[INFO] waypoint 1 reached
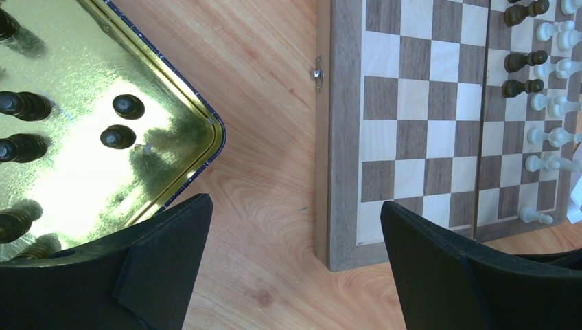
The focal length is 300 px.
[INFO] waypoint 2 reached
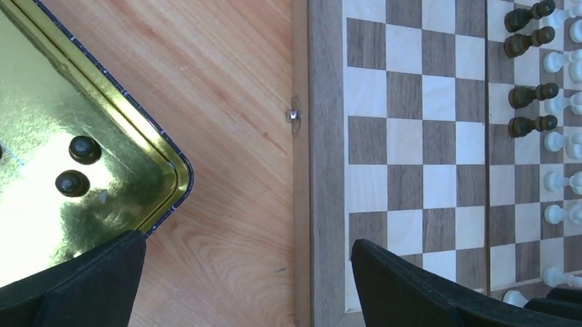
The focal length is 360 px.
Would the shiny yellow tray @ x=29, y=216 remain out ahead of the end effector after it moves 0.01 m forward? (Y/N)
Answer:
Y
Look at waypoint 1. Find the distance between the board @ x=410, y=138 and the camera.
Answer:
approximately 0.231 m
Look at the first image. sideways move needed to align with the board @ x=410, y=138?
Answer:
0.089 m right
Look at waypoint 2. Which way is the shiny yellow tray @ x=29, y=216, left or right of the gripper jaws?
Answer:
left
